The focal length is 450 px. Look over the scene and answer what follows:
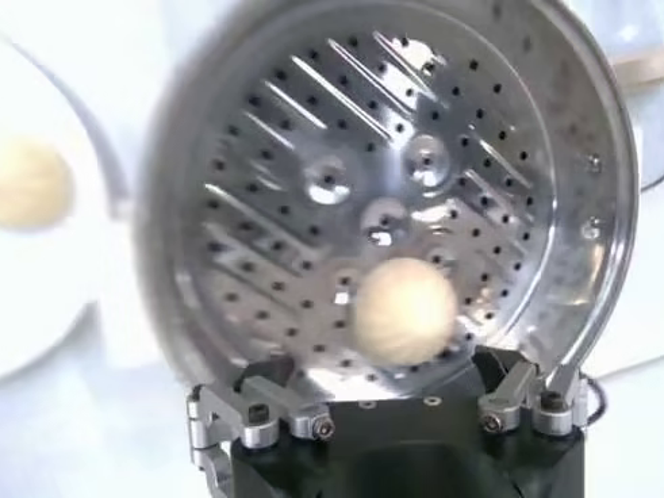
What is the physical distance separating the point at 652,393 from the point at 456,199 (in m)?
0.434

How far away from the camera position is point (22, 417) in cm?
44.9

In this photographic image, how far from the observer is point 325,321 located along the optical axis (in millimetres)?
325

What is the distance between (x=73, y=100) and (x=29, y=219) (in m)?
0.109

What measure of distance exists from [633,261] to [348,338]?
1.431 ft

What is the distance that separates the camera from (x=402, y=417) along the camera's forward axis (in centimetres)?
15.3

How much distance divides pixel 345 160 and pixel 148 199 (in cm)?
13.2

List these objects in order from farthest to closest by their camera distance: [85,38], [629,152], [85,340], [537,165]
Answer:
[85,340] > [85,38] > [537,165] > [629,152]

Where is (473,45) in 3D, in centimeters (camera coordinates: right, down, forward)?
(9.6, -13.7, 29.6)

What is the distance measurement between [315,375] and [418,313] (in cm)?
9.6

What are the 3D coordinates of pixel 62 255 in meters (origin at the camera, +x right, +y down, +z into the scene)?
(-0.239, 0.006, 0.411)

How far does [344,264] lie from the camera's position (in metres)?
0.319

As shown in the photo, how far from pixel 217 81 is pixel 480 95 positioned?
17.8 centimetres

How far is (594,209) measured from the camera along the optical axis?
0.997ft

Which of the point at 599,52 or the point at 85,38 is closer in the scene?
the point at 599,52

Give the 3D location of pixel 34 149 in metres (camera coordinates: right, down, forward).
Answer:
(-0.247, -0.083, 0.386)

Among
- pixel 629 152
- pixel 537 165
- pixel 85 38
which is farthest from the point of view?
pixel 85 38

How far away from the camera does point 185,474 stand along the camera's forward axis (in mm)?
503

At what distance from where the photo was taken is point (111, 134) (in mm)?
409

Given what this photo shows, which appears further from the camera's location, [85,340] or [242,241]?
[85,340]

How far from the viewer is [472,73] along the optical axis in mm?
304

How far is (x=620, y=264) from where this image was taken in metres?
0.285

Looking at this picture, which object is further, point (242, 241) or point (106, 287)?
point (242, 241)
